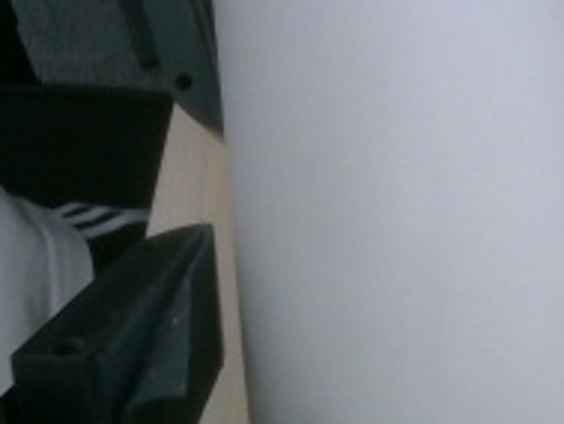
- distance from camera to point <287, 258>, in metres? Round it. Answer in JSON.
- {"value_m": 0.08}
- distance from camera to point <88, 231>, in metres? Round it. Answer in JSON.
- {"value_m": 0.34}
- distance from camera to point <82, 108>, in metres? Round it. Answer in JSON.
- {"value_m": 0.43}
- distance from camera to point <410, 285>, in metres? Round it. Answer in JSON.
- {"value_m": 0.07}
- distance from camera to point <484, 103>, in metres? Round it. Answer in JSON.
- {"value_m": 0.07}
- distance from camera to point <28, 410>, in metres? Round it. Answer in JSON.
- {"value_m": 0.07}
